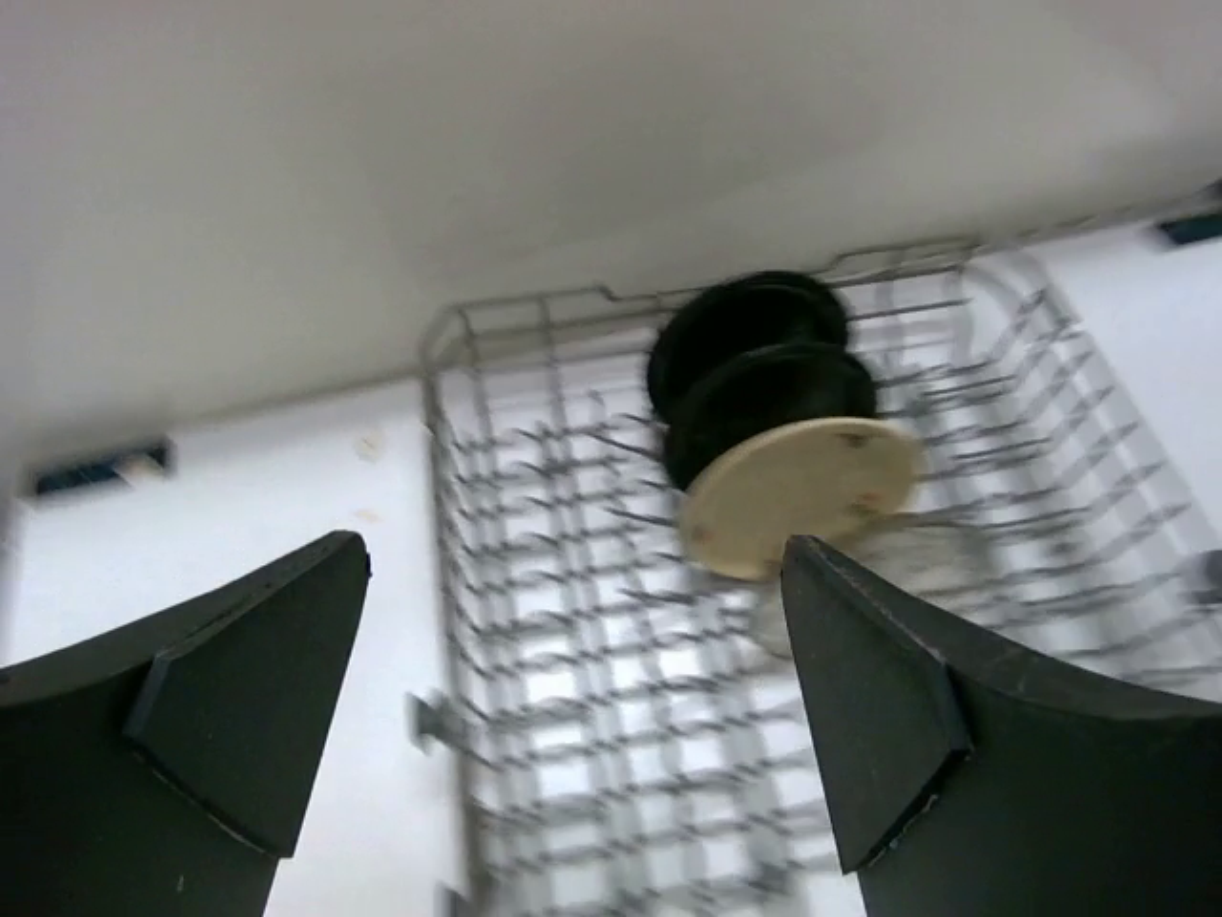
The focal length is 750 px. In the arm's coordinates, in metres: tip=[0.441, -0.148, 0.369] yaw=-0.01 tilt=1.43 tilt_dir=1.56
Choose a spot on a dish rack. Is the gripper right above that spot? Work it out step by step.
Dish rack: pixel (631, 740)
Going straight down, the gripper lands at: (585, 796)
Error right in the image ~ 0.028 m
Error up in the image ~ 0.032 m
Image right, in the arm's axes = (cos(yaw), sin(yaw)) = (cos(-0.01), sin(-0.01)) = (1.000, -0.010)
Image up, in the arm's axes = (-sin(yaw), cos(yaw)) = (0.010, 1.000)
Move = error right * image right + error up * image up = 0.028 * (1.000, -0.010) + 0.032 * (0.010, 1.000) = (0.028, 0.032) m
Goal = tip + move = (0.441, -0.148) + (0.028, 0.032) = (0.469, -0.116) m
Distance to move = sqrt(0.028**2 + 0.032**2) = 0.043 m
Lined up (within 0.02 m)? 0.043 >= 0.02, so no
